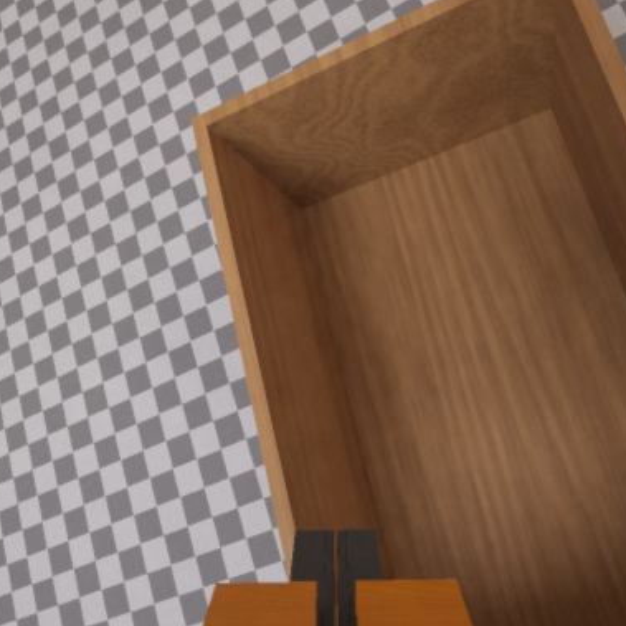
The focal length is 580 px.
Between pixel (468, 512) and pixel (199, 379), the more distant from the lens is pixel (199, 379).
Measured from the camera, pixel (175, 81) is 31.5 centimeters away.
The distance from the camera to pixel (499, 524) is 21.4 centimeters.
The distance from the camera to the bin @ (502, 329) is 22.6 centimeters.
